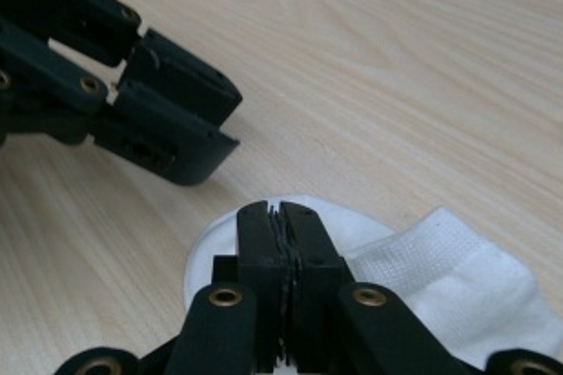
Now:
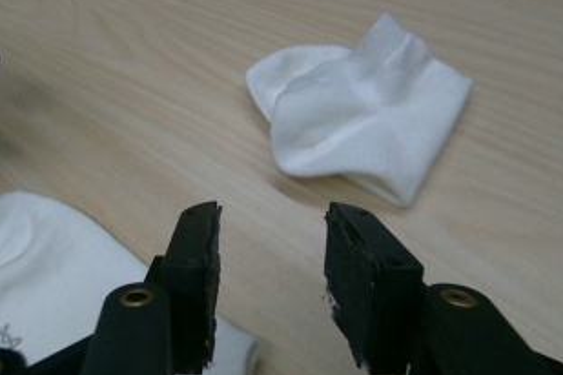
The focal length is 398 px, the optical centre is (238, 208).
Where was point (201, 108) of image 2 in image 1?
[510, 147]
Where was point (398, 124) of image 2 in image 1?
out of view
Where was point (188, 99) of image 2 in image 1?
[486, 131]
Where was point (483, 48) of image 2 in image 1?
out of view
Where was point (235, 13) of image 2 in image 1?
[523, 24]
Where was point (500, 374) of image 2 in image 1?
on the gripper
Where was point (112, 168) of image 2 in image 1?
[395, 214]
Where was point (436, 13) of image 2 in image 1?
out of view
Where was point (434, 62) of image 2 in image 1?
out of view
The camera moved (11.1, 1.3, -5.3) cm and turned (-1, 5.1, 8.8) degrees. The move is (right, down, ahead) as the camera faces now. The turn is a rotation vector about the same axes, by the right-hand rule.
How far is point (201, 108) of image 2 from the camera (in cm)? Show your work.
Same point in image 1: (510, 147)
Lens distortion: small
With the camera's turn undone = (510, 147) rotated by (1, -5.1, -8.8) degrees = (450, 107)
Shift in x = 450 - 201 = 249 px
Pixels from centre = 450 - 238 = 212 px
Depth = (focal length * move right - pixels from centre * move ahead) / shift = (398 * 11.1 - 212 * (-5.3)) / 249 = (4417.8 - (-1123.6)) / 249 = 5541.4 / 249 = 22.3 cm
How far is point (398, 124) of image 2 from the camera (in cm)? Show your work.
Same point in image 1: out of view, so can't triangulate
Depth: about 18.2 cm
